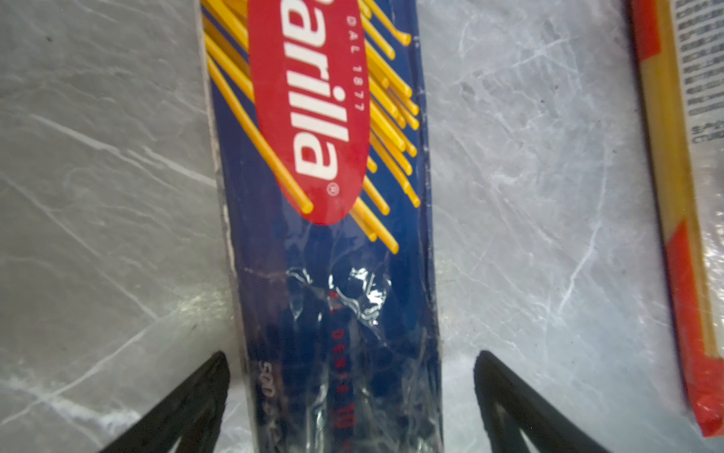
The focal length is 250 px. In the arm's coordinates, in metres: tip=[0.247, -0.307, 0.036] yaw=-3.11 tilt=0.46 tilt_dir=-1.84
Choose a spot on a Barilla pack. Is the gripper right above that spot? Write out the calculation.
Barilla pack: at (315, 68)
Spot straight below the gripper: (350, 369)
Gap right in the image ≈ -0.012 m
Gap up in the image ≈ 0.091 m
Image right, in the arm's axes = (cos(yaw), sin(yaw)) = (cos(-3.11), sin(-3.11)) = (-1.000, -0.032)
Image up, in the arm's axes = (-sin(yaw), cos(yaw)) = (0.032, -1.000)
Move = gap right × image right + gap up × image up = -0.012 × (-1.000, -0.032) + 0.091 × (0.032, -1.000) = (0.015, -0.091) m
New position = tip + move = (0.247, -0.307) + (0.015, -0.091) = (0.262, -0.398) m
Distance to move = √(0.015² + (-0.091)²) = 0.092 m
Lined up (within 0.02 m)? 0.092 ≥ 0.02, so no
